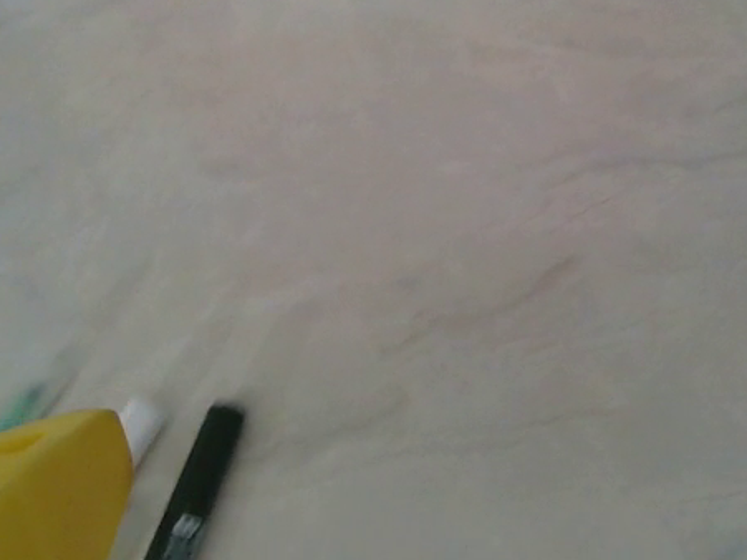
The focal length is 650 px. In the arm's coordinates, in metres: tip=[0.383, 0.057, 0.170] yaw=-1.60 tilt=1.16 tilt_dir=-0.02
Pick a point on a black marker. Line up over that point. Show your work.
Black marker: at (174, 542)
Going straight down, the gripper lands: below the image
Error right in the image ≈ -0.097 m
Error up in the image ≈ 0.018 m
Image right, in the arm's axes = (cos(yaw), sin(yaw)) = (cos(-1.60), sin(-1.60)) = (-0.029, -1.000)
Image up, in the arm's axes = (-sin(yaw), cos(yaw)) = (1.000, -0.029)
Move = error right × image right + error up × image up = -0.097 × (-0.029, -1.000) + 0.018 × (1.000, -0.029) = (0.021, 0.096) m
Goal = tip + move = (0.383, 0.057) + (0.021, 0.096) = (0.404, 0.153) m
Distance to move = √(0.021² + 0.096²) = 0.098 m
Lined up before the move (within 0.02 m)? 0.098 ≥ 0.02, so no
